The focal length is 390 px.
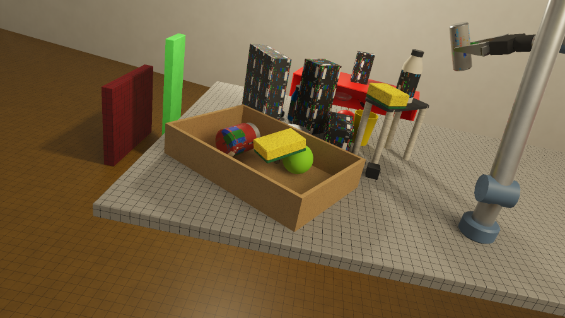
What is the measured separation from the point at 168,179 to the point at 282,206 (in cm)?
25.5

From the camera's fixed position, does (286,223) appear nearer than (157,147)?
Yes

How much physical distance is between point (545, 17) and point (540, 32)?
0.03m

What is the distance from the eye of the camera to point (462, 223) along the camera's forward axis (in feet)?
2.71

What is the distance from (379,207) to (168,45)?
1.79 m

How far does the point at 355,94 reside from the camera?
2.53m

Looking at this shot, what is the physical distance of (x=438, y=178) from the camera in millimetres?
1048

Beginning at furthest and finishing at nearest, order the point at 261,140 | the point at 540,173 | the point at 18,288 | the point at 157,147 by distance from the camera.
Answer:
1. the point at 18,288
2. the point at 540,173
3. the point at 157,147
4. the point at 261,140

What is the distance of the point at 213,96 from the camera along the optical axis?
131.5cm

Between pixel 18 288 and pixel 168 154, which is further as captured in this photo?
pixel 18 288

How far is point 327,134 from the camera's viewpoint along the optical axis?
40.70 inches

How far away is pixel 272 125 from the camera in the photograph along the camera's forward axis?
3.358 ft

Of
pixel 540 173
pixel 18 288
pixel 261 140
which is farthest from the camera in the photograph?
pixel 18 288

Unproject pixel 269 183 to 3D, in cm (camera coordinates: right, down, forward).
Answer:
(-2.4, 4.7, 73.7)

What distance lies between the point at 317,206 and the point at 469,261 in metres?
0.30

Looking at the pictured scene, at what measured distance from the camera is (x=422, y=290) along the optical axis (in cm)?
193.3

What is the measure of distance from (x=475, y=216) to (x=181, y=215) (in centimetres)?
59.1

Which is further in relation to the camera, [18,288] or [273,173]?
[18,288]

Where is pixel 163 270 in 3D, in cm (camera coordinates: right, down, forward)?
(-53.3, 49.9, 175.2)

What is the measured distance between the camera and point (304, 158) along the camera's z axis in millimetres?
885

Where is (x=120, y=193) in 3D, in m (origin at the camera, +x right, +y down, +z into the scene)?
(-0.307, 0.065, 0.745)

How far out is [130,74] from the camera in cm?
247.3

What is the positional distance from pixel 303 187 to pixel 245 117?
0.989 feet
